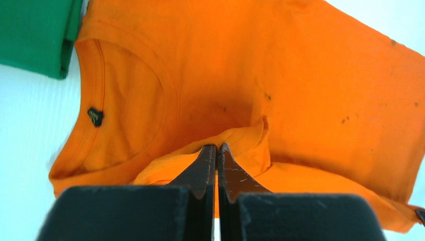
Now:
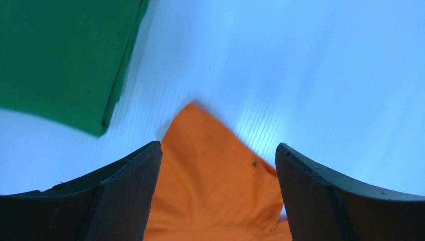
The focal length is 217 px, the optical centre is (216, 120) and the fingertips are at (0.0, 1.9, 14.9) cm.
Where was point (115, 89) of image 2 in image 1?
[71, 30]
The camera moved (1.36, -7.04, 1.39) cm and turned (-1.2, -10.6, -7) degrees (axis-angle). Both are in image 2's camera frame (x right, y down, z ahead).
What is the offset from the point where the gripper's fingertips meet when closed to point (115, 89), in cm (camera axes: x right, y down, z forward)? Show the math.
Match in image 1: (71, 30)
Lens distortion: small
Corrected for the turn = (71, 30) rotated by (1.2, 10.6, 7) degrees = (133, 20)
Shift in y = 20 - 89 = -69 px
Pixels from centre = 20 - 120 = -100 px
Depth = (focal length * move down - pixels from centre * move ahead) / shift = (217 * (-7.04) - (-100) * 1.39) / (-69) = (-1527.68 - (-139)) / (-69) = -1388.68 / (-69) = 20.1 cm
Right of the camera = (x - centre x) * depth / focal length = (115 - 216) * 20.1 / 217 = -9.4 cm
Down from the camera = (y - centre y) * depth / focal length = (89 - 120) * 20.1 / 217 = -2.9 cm
Offset = (right, down, depth) - fingertips = (-9.4, -2.9, 20.1) - (0.0, 1.9, 14.9) = (-9.4, -4.8, 5.2) cm
Between the fingers? no
